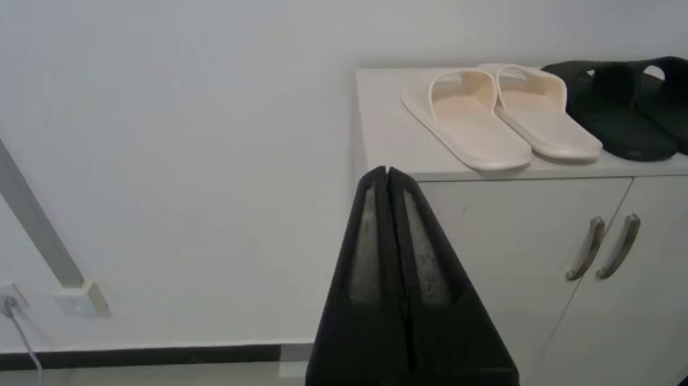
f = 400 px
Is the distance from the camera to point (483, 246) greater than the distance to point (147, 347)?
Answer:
No.
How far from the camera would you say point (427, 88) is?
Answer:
Somewhere near 39.9 cm.
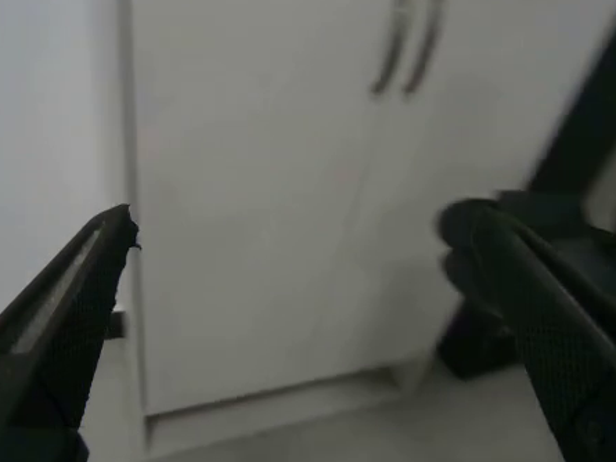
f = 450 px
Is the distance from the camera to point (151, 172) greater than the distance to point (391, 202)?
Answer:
No.
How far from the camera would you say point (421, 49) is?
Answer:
Somewhere near 43.8 cm.
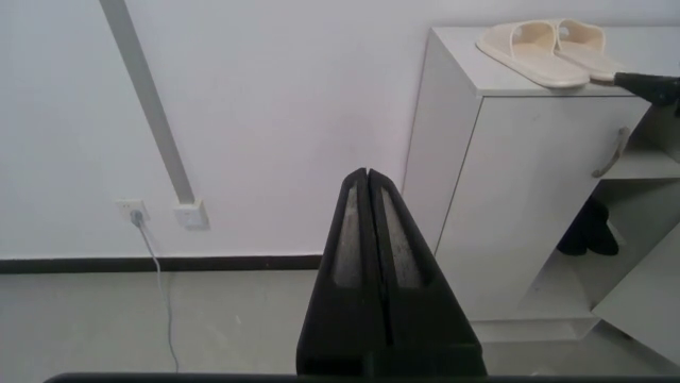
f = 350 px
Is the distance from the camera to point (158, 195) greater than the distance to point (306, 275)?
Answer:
No.
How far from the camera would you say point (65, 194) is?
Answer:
Somewhere near 83.3 cm.
